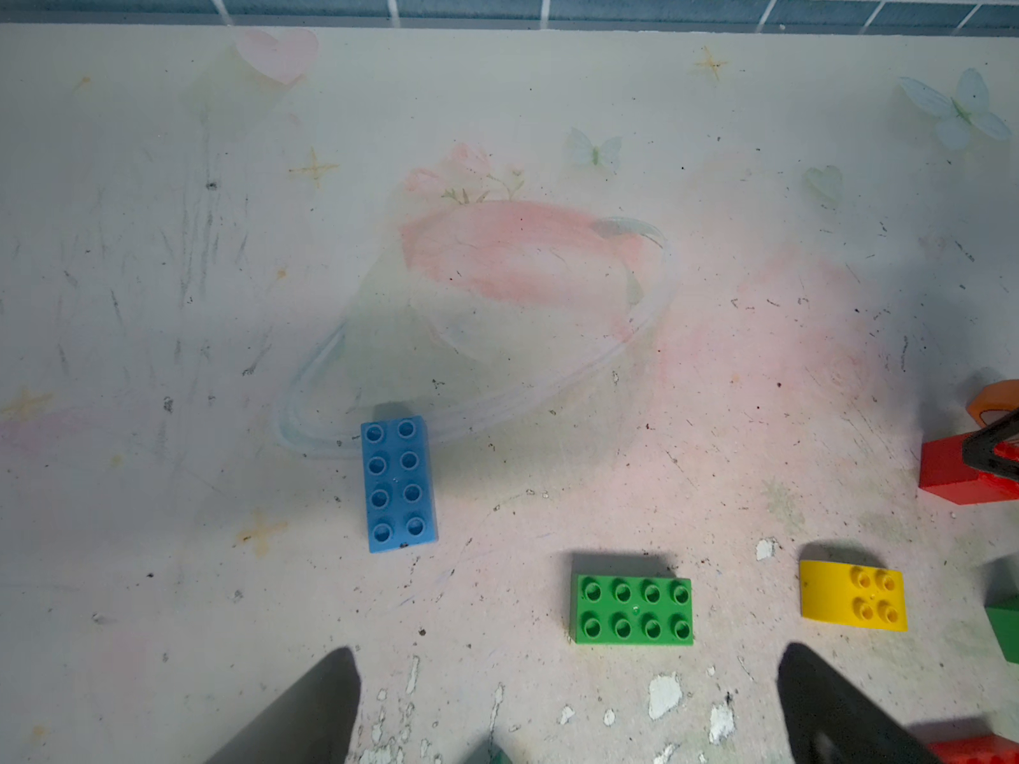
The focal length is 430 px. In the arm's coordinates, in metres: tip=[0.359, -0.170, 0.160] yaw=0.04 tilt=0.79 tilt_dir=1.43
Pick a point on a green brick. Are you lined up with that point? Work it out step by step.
Green brick: at (626, 608)
Going straight down, the gripper lands at: (519, 591)
Error right in the picture ≈ 0.055 m
Error up in the picture ≈ -0.006 m
Picture right, in the arm's axes = (cos(yaw), sin(yaw)) = (cos(0.04), sin(0.04)) = (0.999, 0.040)
Picture up, in the arm's axes = (-sin(yaw), cos(yaw)) = (-0.040, 0.999)
Move = error right · picture right + error up · picture up = 0.055 · (0.999, 0.040) + (-0.006) · (-0.040, 0.999) = (0.055, -0.004) m
Goal = tip + move = (0.359, -0.170) + (0.055, -0.004) = (0.414, -0.174) m
Length of the move = √(0.055² + (-0.004)²) = 0.055 m
Lined up (within 0.02 m)? 0.055 ≥ 0.02, so no
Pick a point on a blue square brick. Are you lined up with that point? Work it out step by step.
Blue square brick: at (400, 521)
Going straight down, the gripper lands at: (519, 591)
Error right in the picture ≈ -0.063 m
Error up in the picture ≈ 0.035 m
Picture right, in the arm's axes = (cos(yaw), sin(yaw)) = (cos(0.04), sin(0.04)) = (0.999, 0.040)
Picture up, in the arm's axes = (-sin(yaw), cos(yaw)) = (-0.040, 0.999)
Move = error right · picture right + error up · picture up = -0.063 · (0.999, 0.040) + 0.035 · (-0.040, 0.999) = (-0.064, 0.032) m
Goal = tip + move = (0.359, -0.170) + (-0.064, 0.032) = (0.295, -0.138) m
Length of the move = √((-0.064)² + 0.032²) = 0.072 m
Lined up (within 0.02 m)? 0.072 ≥ 0.02, so no
